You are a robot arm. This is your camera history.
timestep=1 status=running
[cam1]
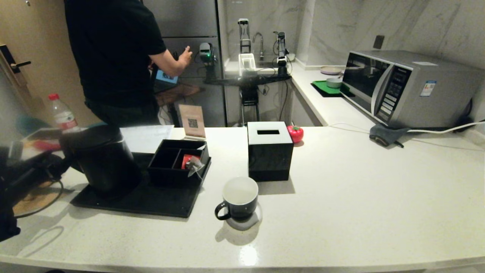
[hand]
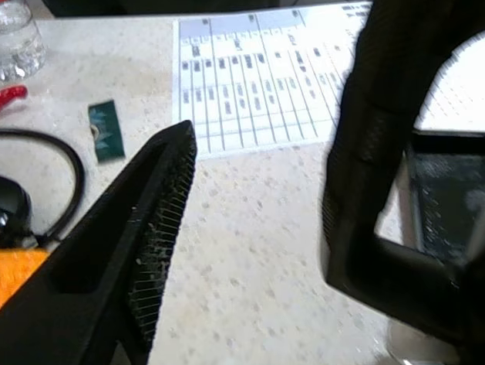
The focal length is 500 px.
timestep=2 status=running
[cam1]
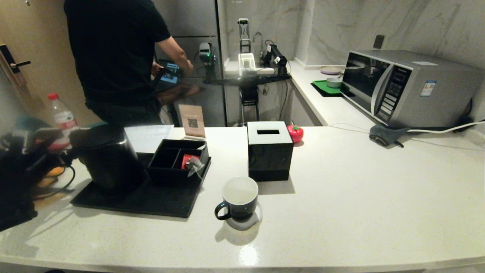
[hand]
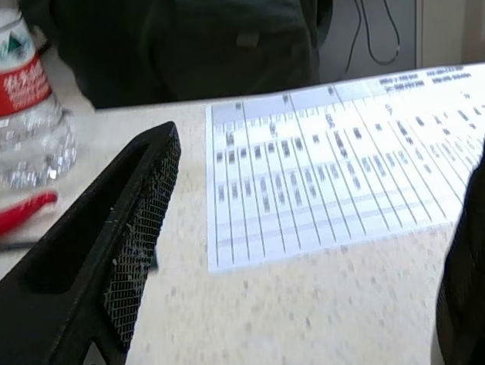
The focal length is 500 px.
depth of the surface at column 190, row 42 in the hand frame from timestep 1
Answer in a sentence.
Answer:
The surface at column 190, row 42 in the hand frame from timestep 1 appears at a camera distance of 0.46 metres.
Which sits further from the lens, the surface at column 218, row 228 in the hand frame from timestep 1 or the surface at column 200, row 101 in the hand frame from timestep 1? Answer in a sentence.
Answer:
As for the surface at column 200, row 101 in the hand frame from timestep 1 and the surface at column 218, row 228 in the hand frame from timestep 1, the farther away is the surface at column 200, row 101 in the hand frame from timestep 1.
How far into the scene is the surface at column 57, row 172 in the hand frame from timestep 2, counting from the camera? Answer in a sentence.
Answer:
The surface at column 57, row 172 in the hand frame from timestep 2 sits 0.42 metres from the camera.
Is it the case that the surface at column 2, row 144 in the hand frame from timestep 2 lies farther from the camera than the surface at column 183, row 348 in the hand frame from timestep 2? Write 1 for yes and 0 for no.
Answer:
1
